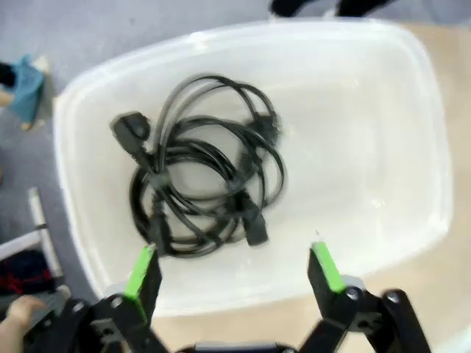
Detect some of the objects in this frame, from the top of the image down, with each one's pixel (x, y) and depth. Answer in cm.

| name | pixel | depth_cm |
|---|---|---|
| blue cloth | [26, 91] | 101.7 |
| white plastic bin | [363, 148] | 29.5 |
| black power cable | [180, 225] | 29.3 |

